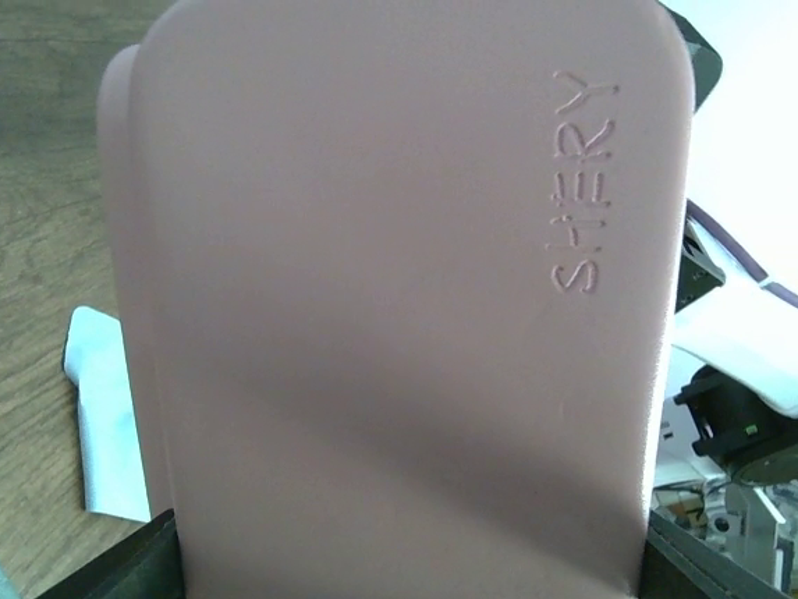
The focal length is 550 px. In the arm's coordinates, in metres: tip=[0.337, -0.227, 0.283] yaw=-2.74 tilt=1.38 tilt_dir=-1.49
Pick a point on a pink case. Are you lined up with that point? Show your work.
Pink case: at (394, 216)
Where the gripper would land if lowered straight down: left of the picture
Gap right in the picture ≈ -0.049 m (measured in the arm's xy plane; from this camera angle, the point appears right of the landing spot)
Gap up in the picture ≈ 0.015 m
Picture right, in the arm's axes = (cos(yaw), sin(yaw)) = (cos(-2.74), sin(-2.74)) = (-0.920, -0.391)
Picture up, in the arm's axes = (-sin(yaw), cos(yaw)) = (0.391, -0.920)
Move = gap right · picture right + gap up · picture up = -0.049 · (-0.920, -0.391) + 0.015 · (0.391, -0.920) = (0.051, 0.005) m
New position = tip + move = (0.337, -0.227) + (0.051, 0.005) = (0.388, -0.222) m
Length of the move = √(0.051² + 0.005²) = 0.051 m
Lined up (within 0.02 m)? 0.051 ≥ 0.02, so no
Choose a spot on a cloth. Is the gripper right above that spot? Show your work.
Cloth: at (95, 365)
Where the gripper would land if lowered straight down: left of the picture
Gap right in the picture ≈ 0.044 m
Gap up in the picture ≈ 0.196 m
Picture right, in the arm's axes = (cos(yaw), sin(yaw)) = (cos(-2.74), sin(-2.74)) = (-0.920, -0.391)
Picture up, in the arm's axes = (-sin(yaw), cos(yaw)) = (0.391, -0.920)
Move = gap right · picture right + gap up · picture up = 0.044 · (-0.920, -0.391) + 0.196 · (0.391, -0.920) = (0.036, -0.198) m
New position = tip + move = (0.337, -0.227) + (0.036, -0.198) = (0.373, -0.425) m
Length of the move = √(0.036² + (-0.198)²) = 0.201 m
Lined up (within 0.02 m)? 0.201 ≥ 0.02, so no
